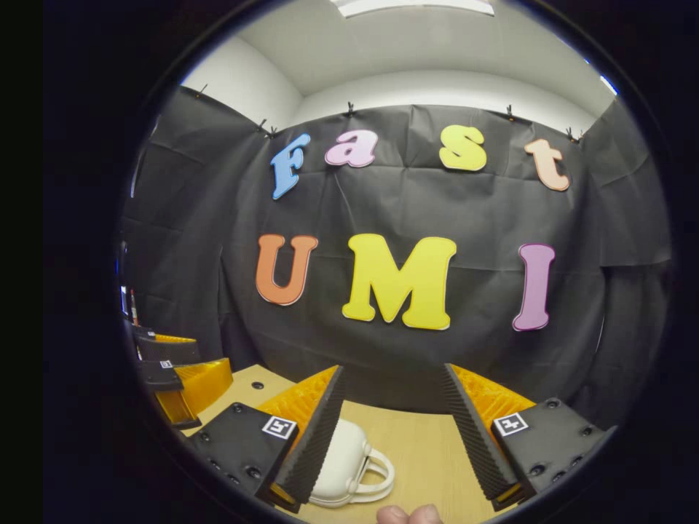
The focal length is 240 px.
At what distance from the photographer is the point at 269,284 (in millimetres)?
1005

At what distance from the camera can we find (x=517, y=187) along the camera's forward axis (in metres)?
0.69

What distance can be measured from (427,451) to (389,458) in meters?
0.12

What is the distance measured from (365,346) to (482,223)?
63.8 cm

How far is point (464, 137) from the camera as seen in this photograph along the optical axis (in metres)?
0.78

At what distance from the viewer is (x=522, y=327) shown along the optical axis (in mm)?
606

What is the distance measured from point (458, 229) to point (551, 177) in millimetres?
510

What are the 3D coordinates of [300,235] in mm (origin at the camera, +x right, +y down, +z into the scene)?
(-204, -127, 970)

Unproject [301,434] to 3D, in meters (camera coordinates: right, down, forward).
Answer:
(-0.025, 0.080, 0.074)

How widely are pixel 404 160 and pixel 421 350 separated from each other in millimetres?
806

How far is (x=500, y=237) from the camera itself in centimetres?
68.4

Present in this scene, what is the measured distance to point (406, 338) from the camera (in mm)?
748

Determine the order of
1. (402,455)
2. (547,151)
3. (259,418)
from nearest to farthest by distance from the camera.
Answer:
(259,418) → (402,455) → (547,151)

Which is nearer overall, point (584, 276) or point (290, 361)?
point (584, 276)

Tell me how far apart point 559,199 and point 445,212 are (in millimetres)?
484

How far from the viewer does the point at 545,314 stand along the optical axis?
22.93 inches

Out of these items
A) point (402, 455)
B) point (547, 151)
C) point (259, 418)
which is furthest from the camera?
point (547, 151)

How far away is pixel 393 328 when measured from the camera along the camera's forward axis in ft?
2.53

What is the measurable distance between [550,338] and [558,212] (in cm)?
53.1

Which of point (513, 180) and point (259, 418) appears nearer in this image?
point (259, 418)

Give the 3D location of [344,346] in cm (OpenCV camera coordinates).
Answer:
(-2.4, 35.0, 82.9)

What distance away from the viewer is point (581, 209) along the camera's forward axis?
0.57m

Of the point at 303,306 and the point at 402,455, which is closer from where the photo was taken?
the point at 402,455
